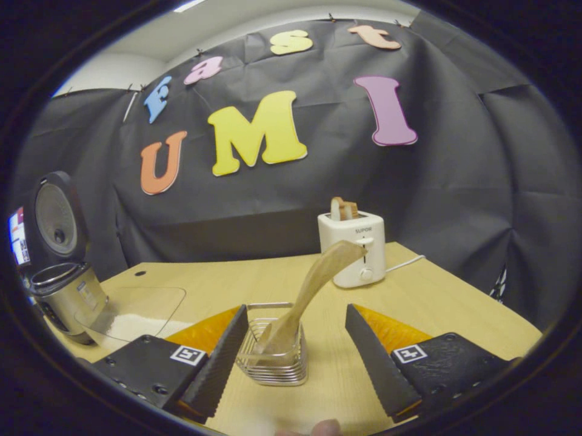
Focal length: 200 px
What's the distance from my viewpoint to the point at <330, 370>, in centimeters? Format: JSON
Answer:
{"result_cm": 18.1}
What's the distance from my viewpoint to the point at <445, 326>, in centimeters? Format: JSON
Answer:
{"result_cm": 19.7}
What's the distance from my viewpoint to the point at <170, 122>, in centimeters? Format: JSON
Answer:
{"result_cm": 74.0}
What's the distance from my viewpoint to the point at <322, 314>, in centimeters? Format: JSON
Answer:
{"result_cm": 32.4}
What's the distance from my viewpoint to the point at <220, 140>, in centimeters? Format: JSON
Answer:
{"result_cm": 68.2}
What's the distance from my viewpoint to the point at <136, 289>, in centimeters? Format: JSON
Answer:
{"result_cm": 48.6}
